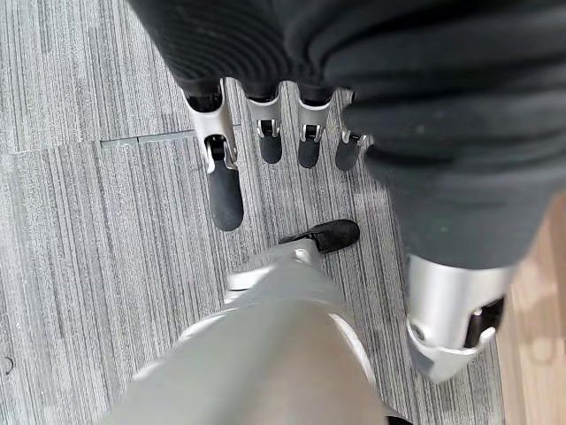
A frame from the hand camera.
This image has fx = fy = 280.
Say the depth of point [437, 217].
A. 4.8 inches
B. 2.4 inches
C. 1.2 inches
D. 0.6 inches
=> B. 2.4 inches
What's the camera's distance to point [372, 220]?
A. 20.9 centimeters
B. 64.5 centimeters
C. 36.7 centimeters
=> B. 64.5 centimeters
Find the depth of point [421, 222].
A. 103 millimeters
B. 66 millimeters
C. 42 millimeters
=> B. 66 millimeters
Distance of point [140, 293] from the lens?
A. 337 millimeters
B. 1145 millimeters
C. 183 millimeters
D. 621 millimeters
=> D. 621 millimeters
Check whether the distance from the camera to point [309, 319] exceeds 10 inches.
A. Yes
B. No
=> B. No
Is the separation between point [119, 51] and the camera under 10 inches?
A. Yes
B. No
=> B. No
